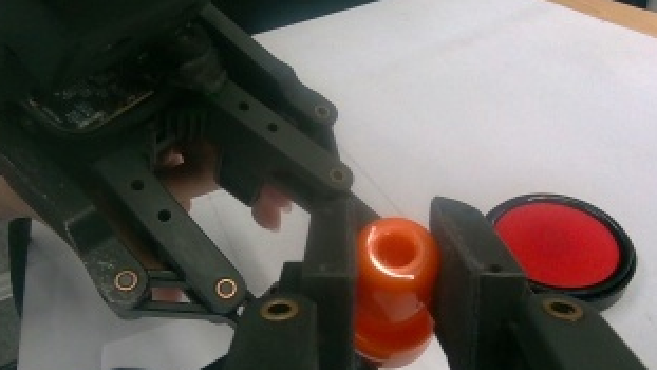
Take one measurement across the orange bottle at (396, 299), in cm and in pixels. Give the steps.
True span ≈ 3.2 cm
Endpoints: (394, 367), (399, 219)
Span in pixels = √((399 − 394)² + (367 − 219)²) = 148 px
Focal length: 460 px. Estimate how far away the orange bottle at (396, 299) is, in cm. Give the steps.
Depth = focal length × true span / span in pixels = 460 × 3.2 / 148 = 9.9 cm
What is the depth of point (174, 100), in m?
0.125
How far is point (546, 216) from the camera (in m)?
0.228
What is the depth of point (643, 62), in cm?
36.0
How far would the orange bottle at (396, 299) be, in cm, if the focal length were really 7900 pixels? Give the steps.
Depth = focal length × true span / span in pixels = 7900 × 3.2 / 148 = 170.8 cm
